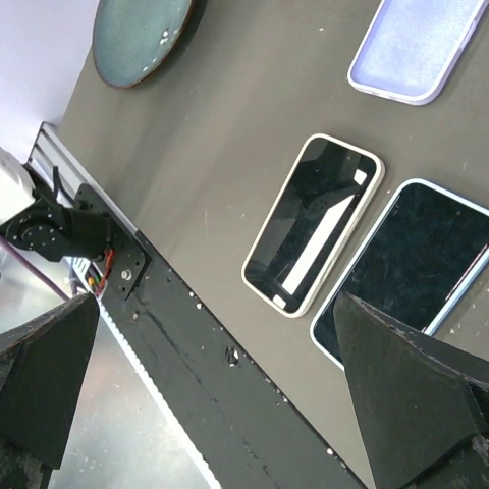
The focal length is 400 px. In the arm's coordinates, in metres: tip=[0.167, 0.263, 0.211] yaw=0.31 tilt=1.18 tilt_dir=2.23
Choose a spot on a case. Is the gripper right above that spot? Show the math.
Case: at (415, 41)
Going straight down, the gripper lands at: (388, 312)
Offset right in the image: about 0.040 m
Offset up in the image: about 0.206 m
Image right, in the arm's axes = (cos(yaw), sin(yaw)) = (cos(0.31), sin(0.31)) = (0.952, 0.305)
Image up, in the arm's axes = (-sin(yaw), cos(yaw)) = (-0.305, 0.952)
Move = offset right * image right + offset up * image up = 0.040 * (0.952, 0.305) + 0.206 * (-0.305, 0.952) = (-0.025, 0.208) m
New position = tip + move = (0.167, 0.263) + (-0.025, 0.208) = (0.142, 0.471) m
Distance to move = sqrt((-0.025)^2 + 0.208^2) = 0.209 m
Lined up (within 0.02 m)? 0.209 >= 0.02, so no
